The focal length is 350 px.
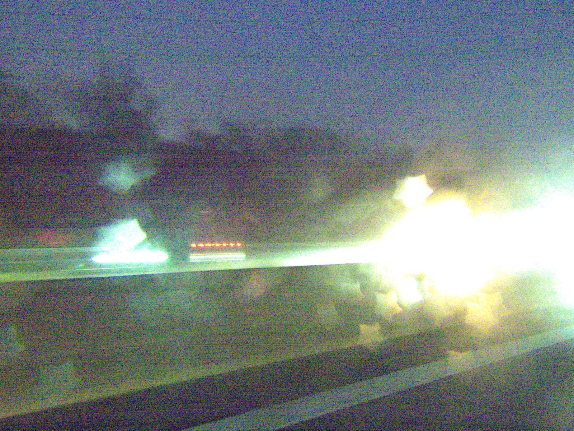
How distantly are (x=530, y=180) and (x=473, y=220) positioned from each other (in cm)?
1713

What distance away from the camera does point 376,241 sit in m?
34.9

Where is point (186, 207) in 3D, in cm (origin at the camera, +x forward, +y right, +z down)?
(3144, -890, -70)

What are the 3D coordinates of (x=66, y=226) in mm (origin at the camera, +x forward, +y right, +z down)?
(25588, -15852, 727)

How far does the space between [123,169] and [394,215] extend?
34.0 meters

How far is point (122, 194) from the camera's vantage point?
28783 millimetres

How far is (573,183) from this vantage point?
34.8 m

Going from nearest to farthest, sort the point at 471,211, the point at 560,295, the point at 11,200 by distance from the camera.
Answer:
the point at 560,295, the point at 11,200, the point at 471,211

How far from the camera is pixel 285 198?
1667 inches

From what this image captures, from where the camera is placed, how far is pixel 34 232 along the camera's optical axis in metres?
22.6

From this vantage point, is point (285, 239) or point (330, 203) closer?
point (285, 239)

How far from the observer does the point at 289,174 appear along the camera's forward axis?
4879 centimetres

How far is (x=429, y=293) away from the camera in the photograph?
5218 mm

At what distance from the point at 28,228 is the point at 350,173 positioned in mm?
38176

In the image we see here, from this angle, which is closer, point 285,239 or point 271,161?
point 285,239

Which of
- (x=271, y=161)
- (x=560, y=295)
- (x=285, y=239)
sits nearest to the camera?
(x=560, y=295)

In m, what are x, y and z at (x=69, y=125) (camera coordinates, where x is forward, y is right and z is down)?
(35.98, -21.98, -8.68)

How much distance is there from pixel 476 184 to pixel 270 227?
2629cm

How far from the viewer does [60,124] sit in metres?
35.7

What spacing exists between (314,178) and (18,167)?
34.3m

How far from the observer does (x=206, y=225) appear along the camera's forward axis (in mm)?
30578

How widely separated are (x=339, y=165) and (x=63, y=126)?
3492cm

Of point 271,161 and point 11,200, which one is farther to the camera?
point 271,161
